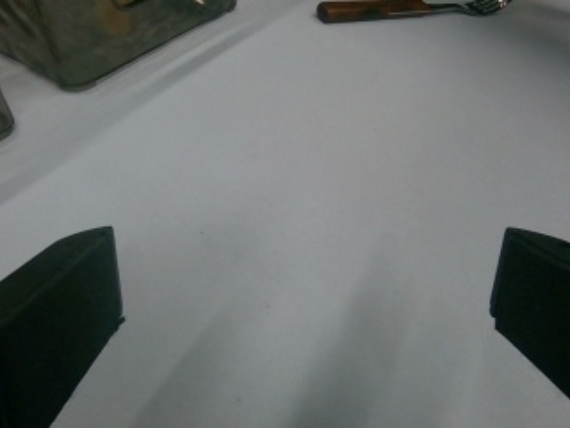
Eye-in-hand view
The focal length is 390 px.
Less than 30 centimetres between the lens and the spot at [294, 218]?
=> Yes
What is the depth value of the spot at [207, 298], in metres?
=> 0.137 metres
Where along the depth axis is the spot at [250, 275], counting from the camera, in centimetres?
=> 14.6 centimetres
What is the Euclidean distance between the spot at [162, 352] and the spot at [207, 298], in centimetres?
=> 2.3 centimetres
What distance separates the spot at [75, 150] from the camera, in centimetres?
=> 17.0 centimetres
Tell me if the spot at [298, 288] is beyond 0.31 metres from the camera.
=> No
